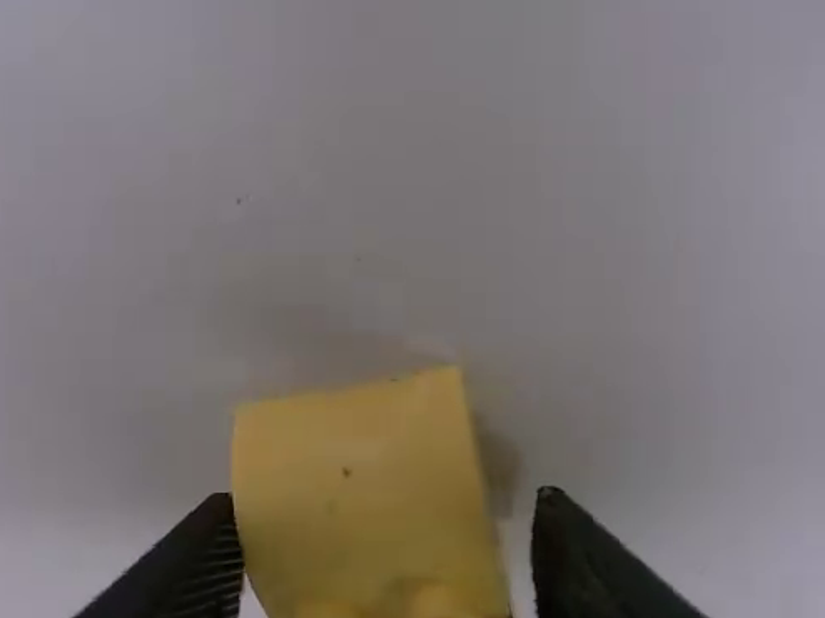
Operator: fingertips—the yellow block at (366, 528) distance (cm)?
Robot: 1.6 cm
